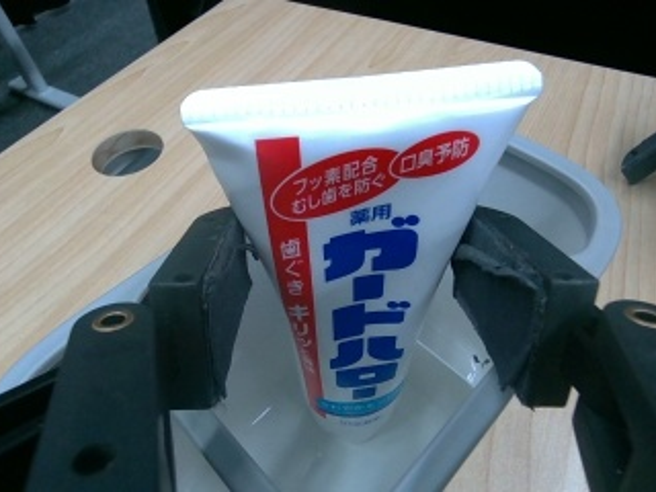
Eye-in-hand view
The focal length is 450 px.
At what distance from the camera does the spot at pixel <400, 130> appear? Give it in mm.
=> 72 millimetres
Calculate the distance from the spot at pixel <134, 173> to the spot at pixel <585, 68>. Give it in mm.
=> 354 millimetres
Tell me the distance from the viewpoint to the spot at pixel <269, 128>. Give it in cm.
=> 7.1 centimetres
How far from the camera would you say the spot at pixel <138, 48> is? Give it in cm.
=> 154.1 centimetres
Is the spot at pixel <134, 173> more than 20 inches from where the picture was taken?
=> no
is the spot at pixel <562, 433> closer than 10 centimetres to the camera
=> no
